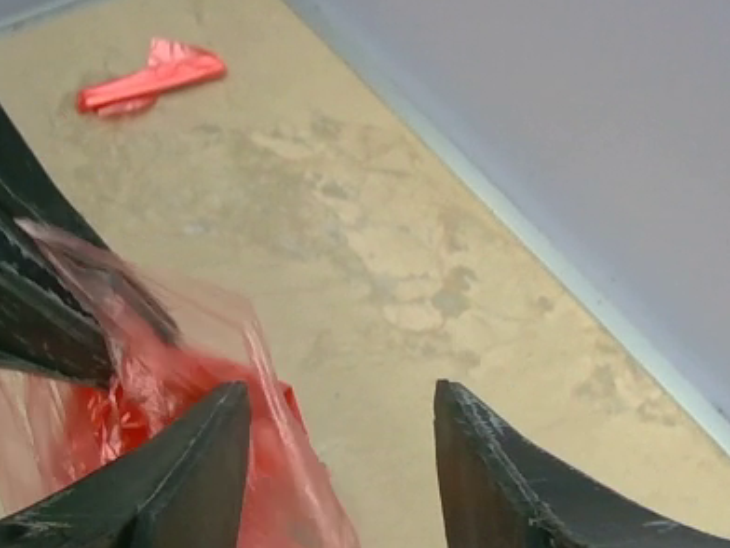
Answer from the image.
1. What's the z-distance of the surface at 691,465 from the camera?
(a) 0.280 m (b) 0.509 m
(b)
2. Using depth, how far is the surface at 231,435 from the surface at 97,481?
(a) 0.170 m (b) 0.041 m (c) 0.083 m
(b)
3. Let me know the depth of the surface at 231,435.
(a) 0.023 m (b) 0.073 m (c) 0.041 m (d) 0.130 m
(d)
